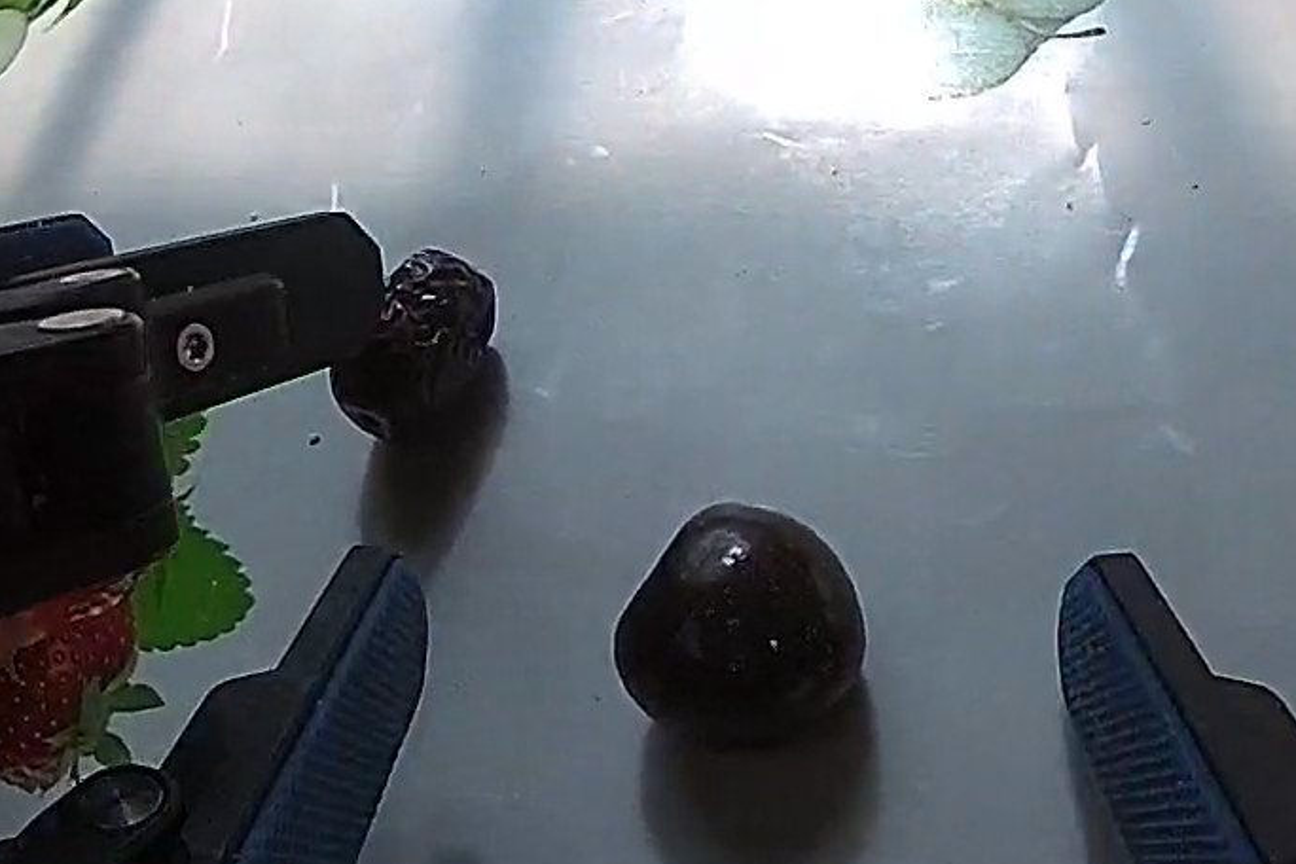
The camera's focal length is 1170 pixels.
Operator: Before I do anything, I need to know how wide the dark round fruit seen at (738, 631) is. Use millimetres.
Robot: 24 millimetres
